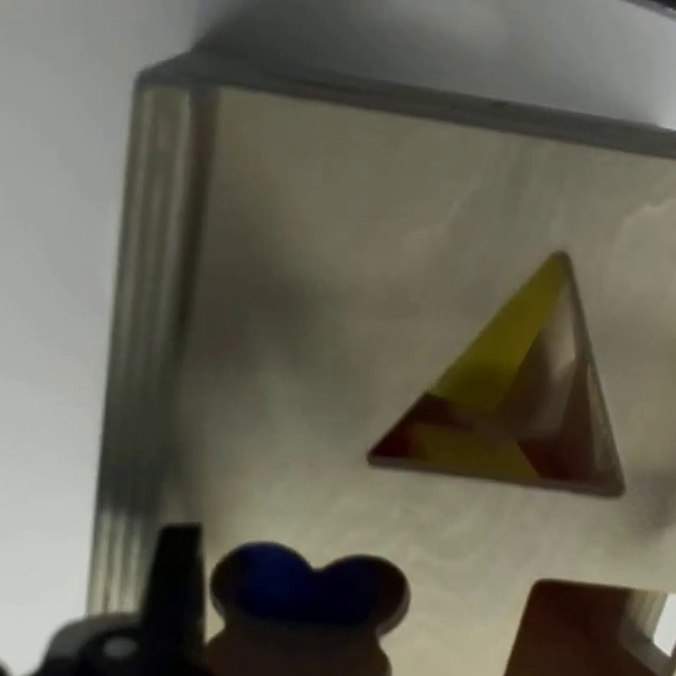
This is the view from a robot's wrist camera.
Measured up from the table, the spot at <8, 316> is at 0.0 cm.
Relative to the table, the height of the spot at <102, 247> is 0.0 cm.
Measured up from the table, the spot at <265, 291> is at 13.1 cm.
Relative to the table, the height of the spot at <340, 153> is 13.1 cm.
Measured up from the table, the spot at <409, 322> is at 13.0 cm.
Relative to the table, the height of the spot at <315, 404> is 13.0 cm.
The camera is 27.7 cm above the table.
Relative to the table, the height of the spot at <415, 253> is 13.0 cm.
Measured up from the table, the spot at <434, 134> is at 13.0 cm.
